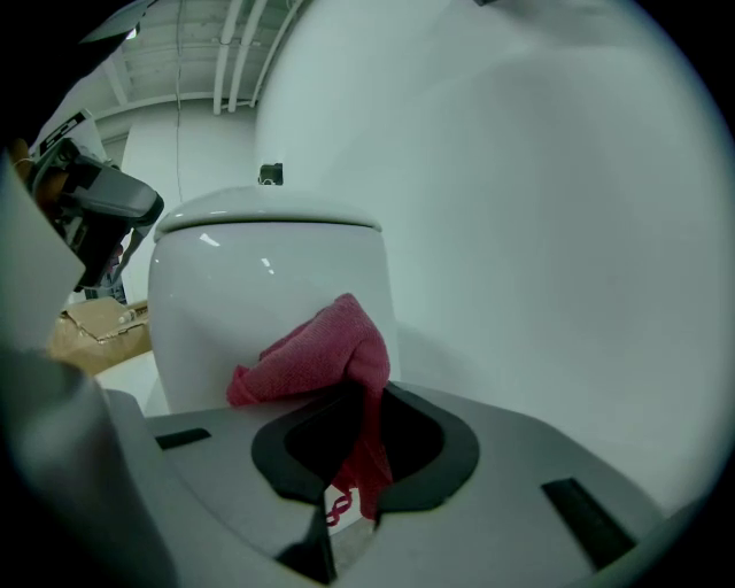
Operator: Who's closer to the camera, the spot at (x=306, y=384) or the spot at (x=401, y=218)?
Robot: The spot at (x=306, y=384).
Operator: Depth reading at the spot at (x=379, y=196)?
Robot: 0.321 metres.
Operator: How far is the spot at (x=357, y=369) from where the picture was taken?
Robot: 0.096 metres.
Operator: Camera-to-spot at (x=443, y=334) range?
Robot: 0.279 metres.
